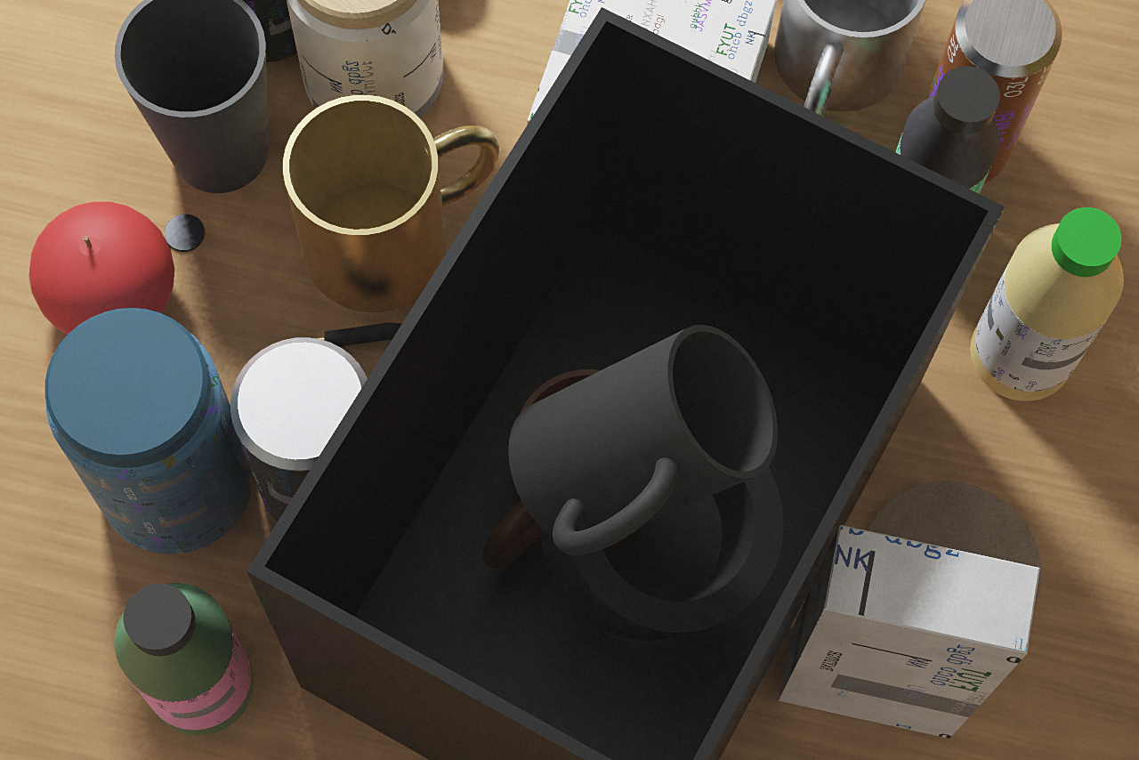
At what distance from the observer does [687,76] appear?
0.99 meters

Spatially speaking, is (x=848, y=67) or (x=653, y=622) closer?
(x=653, y=622)

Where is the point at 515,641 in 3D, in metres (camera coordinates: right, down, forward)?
(-0.027, 0.132, 1.109)

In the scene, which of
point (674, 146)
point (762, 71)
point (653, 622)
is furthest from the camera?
point (762, 71)

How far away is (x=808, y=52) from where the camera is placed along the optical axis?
117.4cm

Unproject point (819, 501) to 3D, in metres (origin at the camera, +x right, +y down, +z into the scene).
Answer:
(0.129, 0.063, 1.137)

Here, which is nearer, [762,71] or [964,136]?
[964,136]

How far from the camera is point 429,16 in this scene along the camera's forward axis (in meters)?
1.13

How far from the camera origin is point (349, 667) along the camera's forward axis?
0.97m

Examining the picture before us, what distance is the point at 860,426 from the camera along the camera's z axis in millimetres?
1151

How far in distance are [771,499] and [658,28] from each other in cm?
29.2

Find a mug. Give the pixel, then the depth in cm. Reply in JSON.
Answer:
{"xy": [370, 187], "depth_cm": 119.3}

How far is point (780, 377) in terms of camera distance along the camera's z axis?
45.67 inches

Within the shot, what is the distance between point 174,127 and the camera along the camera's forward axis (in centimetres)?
110.2

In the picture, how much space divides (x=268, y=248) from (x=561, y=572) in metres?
0.28

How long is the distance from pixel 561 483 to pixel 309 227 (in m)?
0.23

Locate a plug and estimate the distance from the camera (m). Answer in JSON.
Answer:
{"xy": [361, 334], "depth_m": 1.159}

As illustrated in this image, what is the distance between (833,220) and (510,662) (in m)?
0.27

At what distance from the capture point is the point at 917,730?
109.5 centimetres
